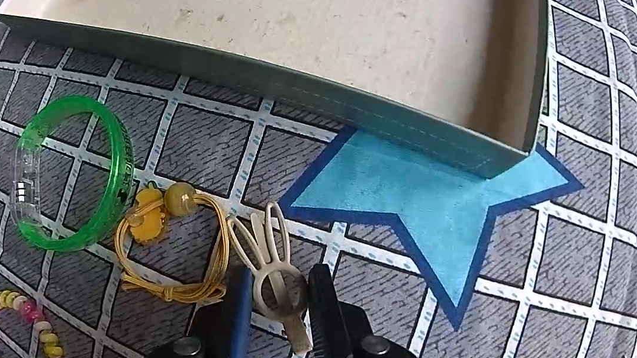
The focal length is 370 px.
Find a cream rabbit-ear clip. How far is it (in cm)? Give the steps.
Position in the image: (265, 263)
Edges: (251, 214), (300, 354)
Apparent size = sqrt((300 - 251)**2 + (354 - 214)**2) = 148 px
Real size ~ 5.3 cm
Depth = focal length * real size / apparent size = 370 * 5.3 / 148 = 13.2 cm
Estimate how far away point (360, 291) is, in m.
0.125
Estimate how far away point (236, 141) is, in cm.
14.2
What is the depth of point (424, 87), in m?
0.132
